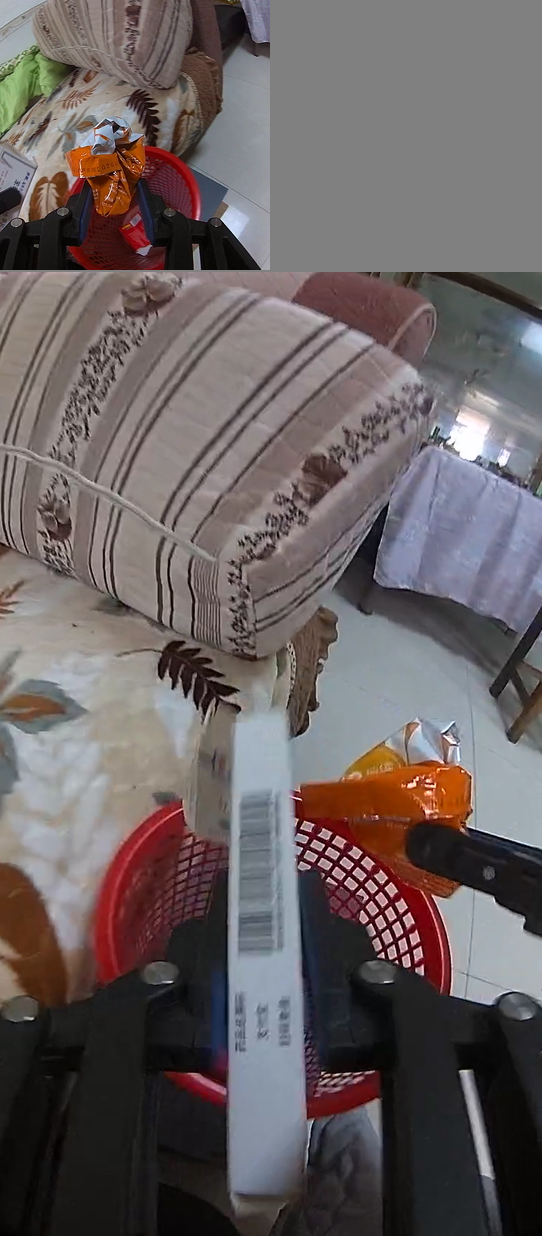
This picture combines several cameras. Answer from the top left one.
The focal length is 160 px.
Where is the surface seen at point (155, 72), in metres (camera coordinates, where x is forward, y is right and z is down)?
(0.299, 0.045, -0.125)

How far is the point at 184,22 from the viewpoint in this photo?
250 mm

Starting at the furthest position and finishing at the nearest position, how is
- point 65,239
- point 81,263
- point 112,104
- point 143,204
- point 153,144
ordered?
point 112,104 → point 153,144 → point 81,263 → point 143,204 → point 65,239

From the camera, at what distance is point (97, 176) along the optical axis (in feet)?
0.34

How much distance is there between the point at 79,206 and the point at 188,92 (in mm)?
375

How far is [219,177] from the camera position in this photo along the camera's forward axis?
581mm

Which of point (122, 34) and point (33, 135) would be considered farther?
point (33, 135)

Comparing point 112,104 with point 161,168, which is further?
point 112,104

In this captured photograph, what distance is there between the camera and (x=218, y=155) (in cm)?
64.6

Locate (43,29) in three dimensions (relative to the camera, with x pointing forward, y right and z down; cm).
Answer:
(48.2, -37.4, -46.7)

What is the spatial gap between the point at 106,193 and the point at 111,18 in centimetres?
31.4

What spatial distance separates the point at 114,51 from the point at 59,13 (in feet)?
1.02

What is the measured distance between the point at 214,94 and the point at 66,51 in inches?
23.12

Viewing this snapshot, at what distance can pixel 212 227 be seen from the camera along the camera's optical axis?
0.214ft

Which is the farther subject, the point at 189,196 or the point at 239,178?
the point at 239,178

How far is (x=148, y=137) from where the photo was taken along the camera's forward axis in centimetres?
33.0

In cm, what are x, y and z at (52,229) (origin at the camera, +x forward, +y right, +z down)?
(5.6, -3.7, 4.4)

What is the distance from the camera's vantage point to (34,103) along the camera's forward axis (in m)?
0.73

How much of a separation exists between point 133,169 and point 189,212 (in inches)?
5.31

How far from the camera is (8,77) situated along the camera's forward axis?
65.1cm

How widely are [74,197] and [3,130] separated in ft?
2.79

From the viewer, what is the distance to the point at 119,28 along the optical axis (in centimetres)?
25.4

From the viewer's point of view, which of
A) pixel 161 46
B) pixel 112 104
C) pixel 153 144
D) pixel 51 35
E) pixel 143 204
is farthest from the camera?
pixel 51 35
